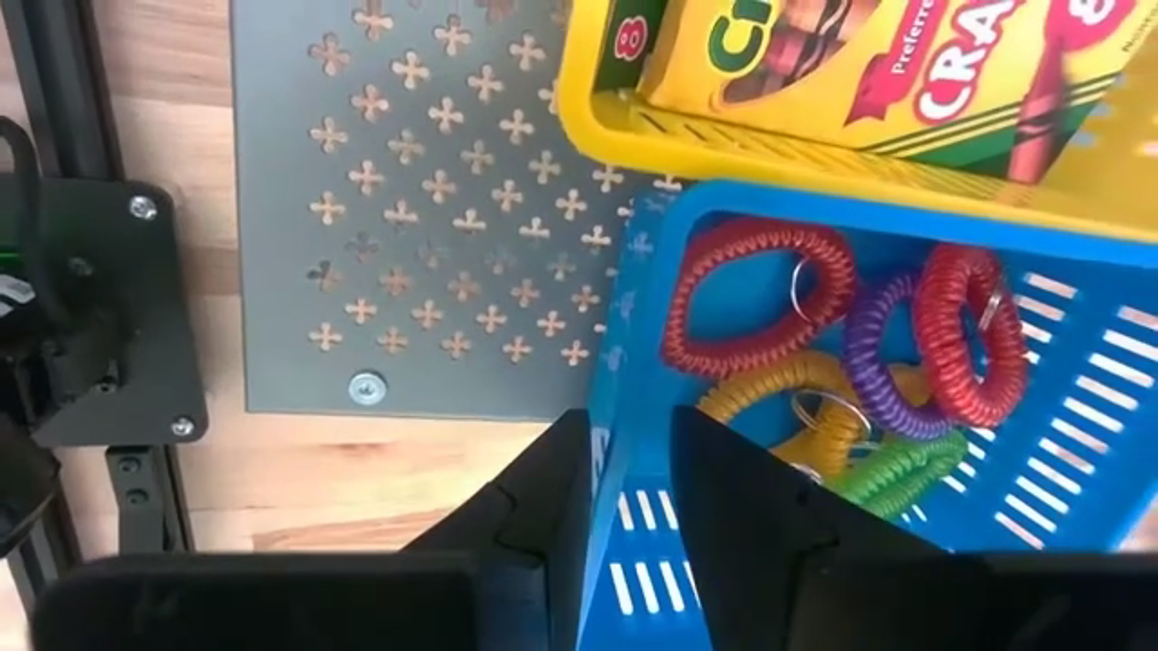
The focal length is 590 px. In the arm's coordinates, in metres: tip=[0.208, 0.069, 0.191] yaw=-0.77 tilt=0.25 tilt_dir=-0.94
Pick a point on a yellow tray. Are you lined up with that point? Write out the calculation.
Yellow tray: at (628, 136)
Where the gripper would land: (567, 321)
Error right in the image ≈ -0.003 m
Error up in the image ≈ 0.052 m
Image right, in the arm's axes = (cos(yaw), sin(yaw)) = (cos(-0.77), sin(-0.77)) = (0.718, -0.696)
Image up, in the arm's axes = (-sin(yaw), cos(yaw)) = (0.696, 0.718)
Move = error right × image right + error up × image up = -0.003 × (0.718, -0.696) + 0.052 × (0.696, 0.718) = (0.034, 0.039) m
Goal = tip + move = (0.208, 0.069) + (0.034, 0.039) = (0.242, 0.108) m
Length of the move = √(0.034² + 0.039²) = 0.052 m
Lined up (within 0.02 m)? 0.052 ≥ 0.02, so no
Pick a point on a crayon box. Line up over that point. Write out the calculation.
Crayon box: at (959, 84)
Where the gripper would land: (567, 321)
Error right in the image ≈ 0.075 m
Error up in the image ≈ 0.060 m
Image right, in the arm's axes = (cos(yaw), sin(yaw)) = (cos(-0.77), sin(-0.77)) = (0.718, -0.696)
Image up, in the arm's axes = (-sin(yaw), cos(yaw)) = (0.696, 0.718)
Move = error right × image right + error up × image up = 0.075 × (0.718, -0.696) + 0.060 × (0.696, 0.718) = (0.096, -0.009) m
Goal = tip + move = (0.208, 0.069) + (0.096, -0.009) = (0.304, 0.060) m
Length of the move = √(0.096² + (-0.009)²) = 0.096 m
Lined up to begin with (within 0.02 m)? 0.096 ≥ 0.02, so no
